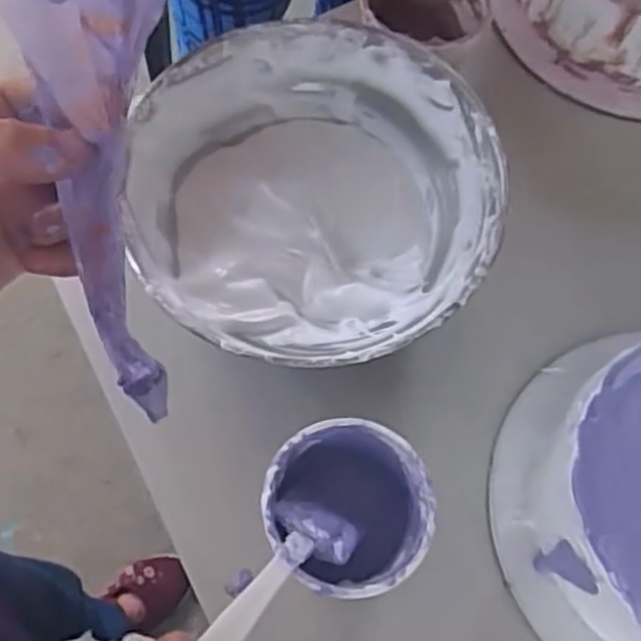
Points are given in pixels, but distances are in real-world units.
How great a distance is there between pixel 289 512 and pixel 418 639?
159mm

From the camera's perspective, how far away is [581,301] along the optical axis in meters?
0.579

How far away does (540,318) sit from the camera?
58.3 centimetres

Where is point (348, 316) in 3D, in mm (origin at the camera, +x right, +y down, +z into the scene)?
(18, -3, 517)

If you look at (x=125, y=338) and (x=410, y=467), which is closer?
(x=125, y=338)

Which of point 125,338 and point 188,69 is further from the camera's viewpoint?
point 188,69

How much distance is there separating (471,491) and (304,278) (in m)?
0.197

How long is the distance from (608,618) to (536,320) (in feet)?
0.685

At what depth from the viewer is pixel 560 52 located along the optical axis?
0.602m

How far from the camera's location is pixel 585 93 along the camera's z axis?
23.91 inches

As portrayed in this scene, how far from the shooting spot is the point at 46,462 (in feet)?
3.851

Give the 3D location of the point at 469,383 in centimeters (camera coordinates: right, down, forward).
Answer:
(11.1, 4.7, 58.6)

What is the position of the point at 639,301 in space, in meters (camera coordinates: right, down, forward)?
(0.229, -0.014, 0.573)

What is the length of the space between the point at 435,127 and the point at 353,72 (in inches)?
2.82

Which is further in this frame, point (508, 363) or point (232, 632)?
point (508, 363)

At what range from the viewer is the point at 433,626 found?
52.2 cm

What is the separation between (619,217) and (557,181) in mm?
51

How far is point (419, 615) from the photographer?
529 millimetres

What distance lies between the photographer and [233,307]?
50.4 centimetres

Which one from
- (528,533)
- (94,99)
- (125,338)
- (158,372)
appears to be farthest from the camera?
(528,533)

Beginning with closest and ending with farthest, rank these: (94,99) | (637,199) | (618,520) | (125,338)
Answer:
1. (94,99)
2. (125,338)
3. (618,520)
4. (637,199)

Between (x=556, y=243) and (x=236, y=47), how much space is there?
274mm

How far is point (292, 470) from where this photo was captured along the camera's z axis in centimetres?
45.6
